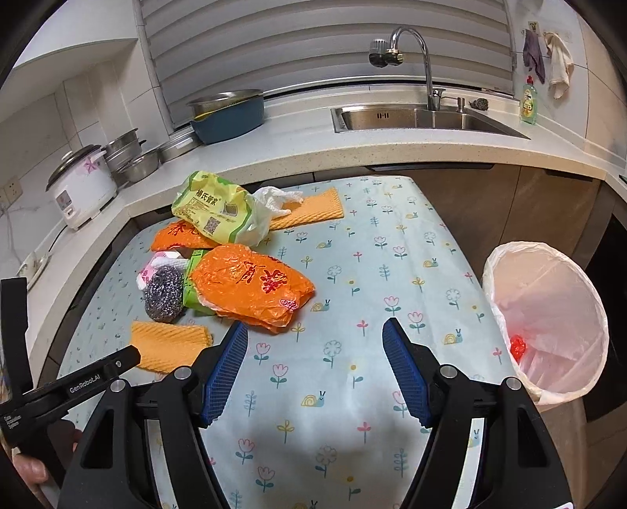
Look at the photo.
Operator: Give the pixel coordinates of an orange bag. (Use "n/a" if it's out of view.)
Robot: <250, 292>
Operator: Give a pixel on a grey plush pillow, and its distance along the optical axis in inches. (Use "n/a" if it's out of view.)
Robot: n/a
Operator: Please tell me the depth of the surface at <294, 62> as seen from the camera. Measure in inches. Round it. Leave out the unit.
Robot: 28
